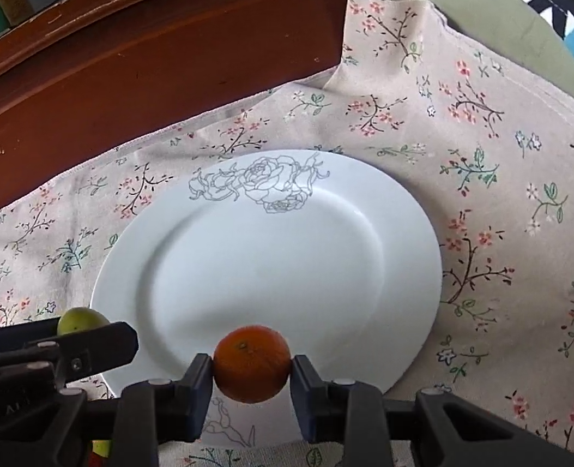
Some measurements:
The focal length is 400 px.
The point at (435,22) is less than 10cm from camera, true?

no

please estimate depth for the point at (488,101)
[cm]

about 21.4cm

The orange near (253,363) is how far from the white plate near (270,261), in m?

about 0.109m

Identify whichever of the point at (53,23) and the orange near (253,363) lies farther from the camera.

the point at (53,23)

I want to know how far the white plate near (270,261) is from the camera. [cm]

about 23.6cm

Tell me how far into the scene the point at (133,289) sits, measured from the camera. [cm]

about 23.5cm

